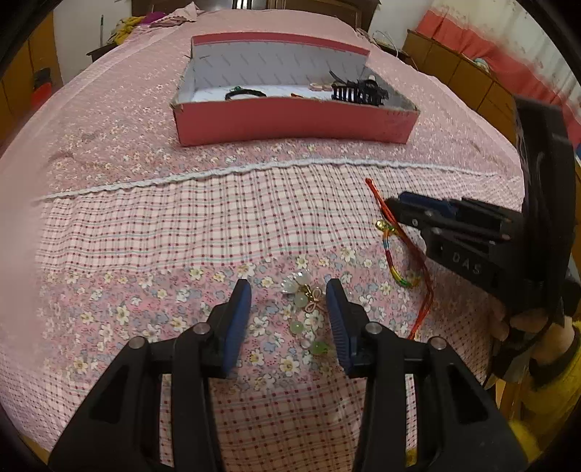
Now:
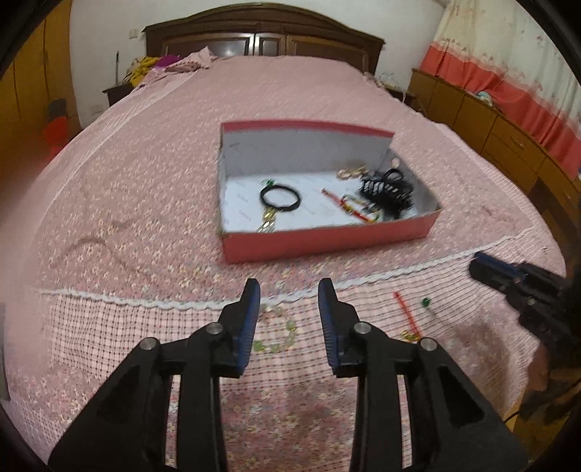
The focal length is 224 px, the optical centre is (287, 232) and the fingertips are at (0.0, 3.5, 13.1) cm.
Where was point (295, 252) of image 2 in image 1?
[253, 135]
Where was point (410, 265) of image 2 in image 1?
[385, 160]
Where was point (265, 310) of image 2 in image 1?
[212, 183]
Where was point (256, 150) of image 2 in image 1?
[226, 62]
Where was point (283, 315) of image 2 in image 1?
[232, 187]
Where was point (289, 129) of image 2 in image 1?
[259, 41]
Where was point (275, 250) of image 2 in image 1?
[231, 129]
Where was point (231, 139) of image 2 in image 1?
[201, 51]
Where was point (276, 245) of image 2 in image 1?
[230, 122]
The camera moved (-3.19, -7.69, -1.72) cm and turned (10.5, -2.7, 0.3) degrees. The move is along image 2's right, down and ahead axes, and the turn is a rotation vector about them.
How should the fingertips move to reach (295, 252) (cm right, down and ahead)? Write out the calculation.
Match in image 1: (253, 135)
Lens distortion: too large to triangulate
Estimated depth: about 22.2 cm
Right of the camera = (x - centre x) * depth / focal length = (295 - 287) * 22.2 / 224 = 0.8 cm
Down from the camera = (y - centre y) * depth / focal length = (252 - 232) * 22.2 / 224 = 2.0 cm
From the fingertips = (right, down, depth) - fingertips = (0.8, 2.0, 22.2) - (0.0, 3.5, 13.1) = (0.8, -1.5, 9.1) cm
Between the fingers? no
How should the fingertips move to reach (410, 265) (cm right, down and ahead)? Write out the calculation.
Match in image 1: (385, 160)
Lens distortion: too large to triangulate
Estimated depth: about 23.5 cm
Right of the camera: about 14.7 cm
Down from the camera: about 3.9 cm
From the fingertips = (right, down, depth) - fingertips = (14.7, 3.9, 23.5) - (0.0, 3.5, 13.1) = (14.7, 0.4, 10.4) cm
Between the fingers? no
